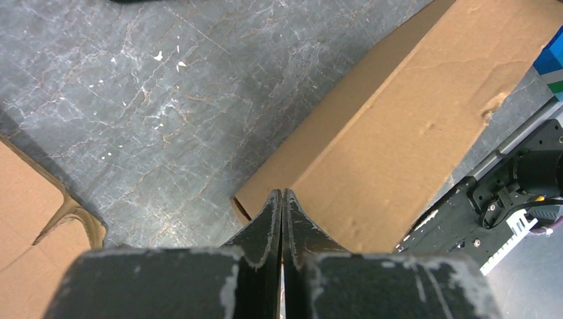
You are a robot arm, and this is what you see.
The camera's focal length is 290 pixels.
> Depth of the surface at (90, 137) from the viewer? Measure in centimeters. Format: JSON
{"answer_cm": 29.9}
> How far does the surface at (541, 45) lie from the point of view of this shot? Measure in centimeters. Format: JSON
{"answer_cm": 18.2}
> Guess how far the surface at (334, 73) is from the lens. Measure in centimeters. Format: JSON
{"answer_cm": 36.4}
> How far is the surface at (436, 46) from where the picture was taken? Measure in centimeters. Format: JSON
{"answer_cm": 18.0}
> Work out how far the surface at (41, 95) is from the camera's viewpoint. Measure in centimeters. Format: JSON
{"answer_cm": 28.9}
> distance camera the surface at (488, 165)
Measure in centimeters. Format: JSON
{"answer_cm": 42.0}
